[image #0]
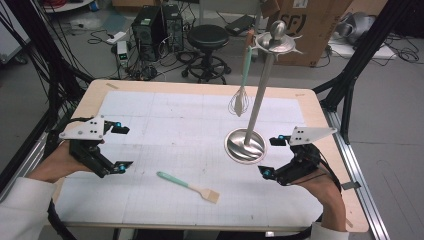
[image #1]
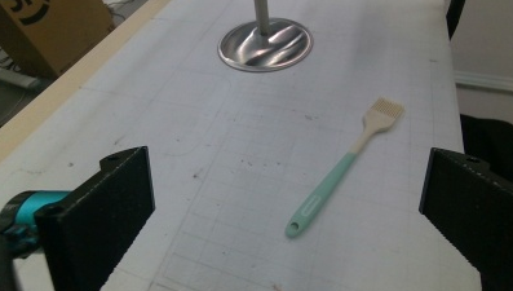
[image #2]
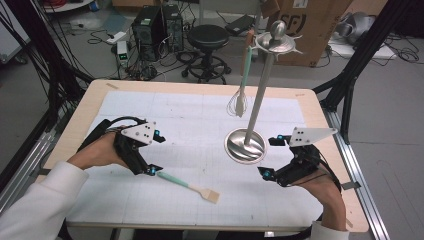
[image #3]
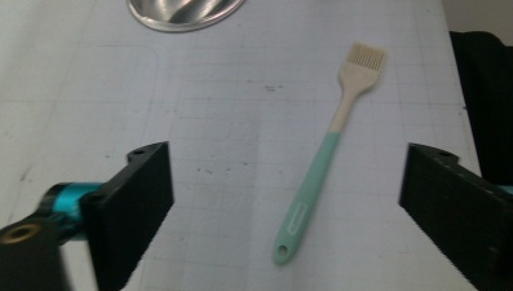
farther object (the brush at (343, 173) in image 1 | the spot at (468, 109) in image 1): The spot at (468, 109) in image 1.
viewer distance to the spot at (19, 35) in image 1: 1.321 metres.
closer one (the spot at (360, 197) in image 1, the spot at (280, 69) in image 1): The spot at (360, 197) in image 1.
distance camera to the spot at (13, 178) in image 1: 0.321 metres.
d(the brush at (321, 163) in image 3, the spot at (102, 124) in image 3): 0.201 metres.
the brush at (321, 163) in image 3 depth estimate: 0.220 metres.
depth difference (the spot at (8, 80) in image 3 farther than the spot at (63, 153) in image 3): 0.039 metres.
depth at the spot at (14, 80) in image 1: 1.455 metres.
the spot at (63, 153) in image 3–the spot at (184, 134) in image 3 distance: 0.113 metres.
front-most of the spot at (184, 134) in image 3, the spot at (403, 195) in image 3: The spot at (403, 195) in image 3.
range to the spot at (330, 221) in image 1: 0.252 metres.
